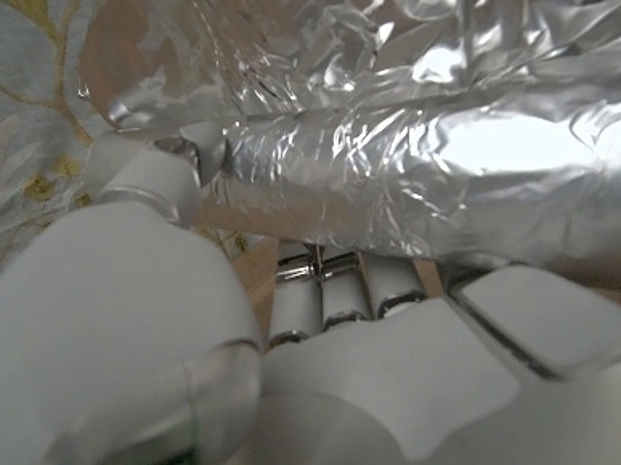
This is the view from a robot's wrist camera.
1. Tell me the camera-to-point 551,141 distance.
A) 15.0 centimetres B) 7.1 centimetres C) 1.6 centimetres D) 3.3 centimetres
B
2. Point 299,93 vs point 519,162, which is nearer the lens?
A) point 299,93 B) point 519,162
B
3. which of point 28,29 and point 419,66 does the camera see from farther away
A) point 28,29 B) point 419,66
A
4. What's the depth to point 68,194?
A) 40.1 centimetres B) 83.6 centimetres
A
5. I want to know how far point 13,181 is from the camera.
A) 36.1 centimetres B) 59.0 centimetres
A
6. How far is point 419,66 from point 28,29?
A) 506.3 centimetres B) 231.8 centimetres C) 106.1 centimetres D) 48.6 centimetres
D
